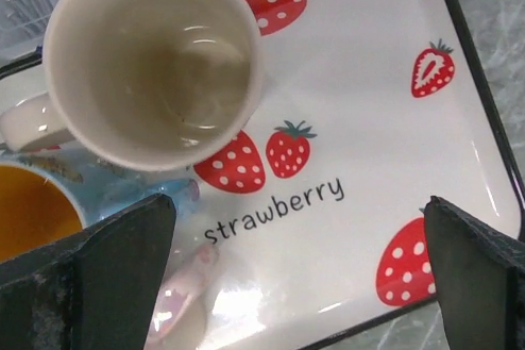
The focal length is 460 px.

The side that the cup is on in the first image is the left.
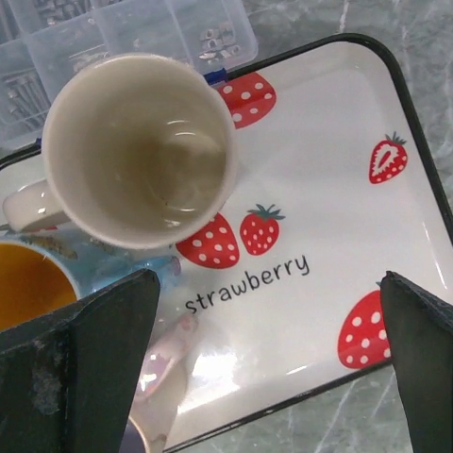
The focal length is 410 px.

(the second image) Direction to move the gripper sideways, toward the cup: left.
